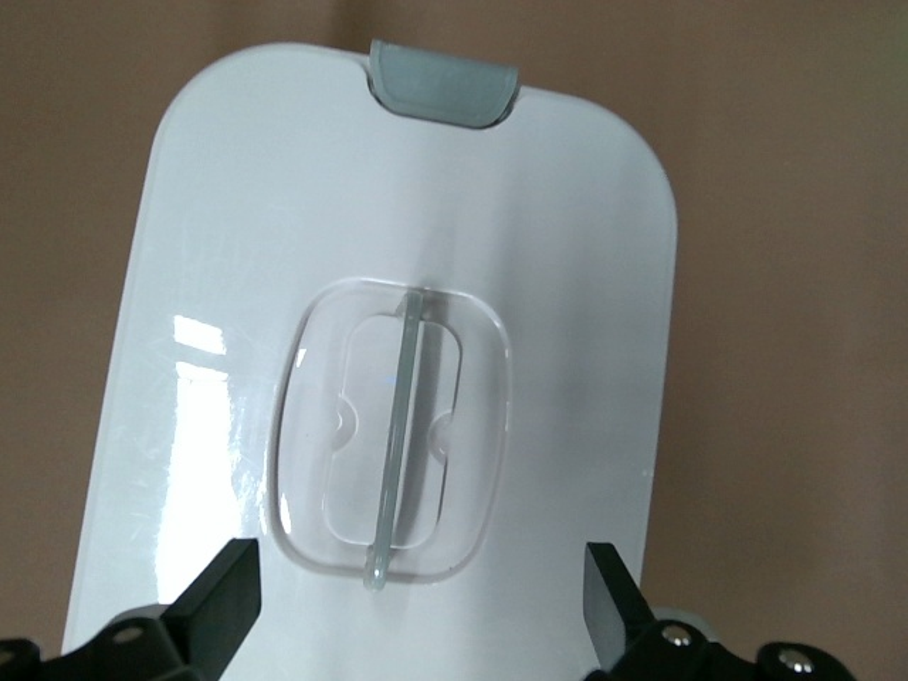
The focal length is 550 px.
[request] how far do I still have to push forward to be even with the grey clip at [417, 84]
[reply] approximately 3.6 inches
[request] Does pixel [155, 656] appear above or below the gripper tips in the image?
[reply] below
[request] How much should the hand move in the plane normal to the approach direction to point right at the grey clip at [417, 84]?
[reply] 0.3 inches left; 6.7 inches up
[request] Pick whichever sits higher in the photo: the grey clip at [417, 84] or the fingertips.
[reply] the grey clip at [417, 84]
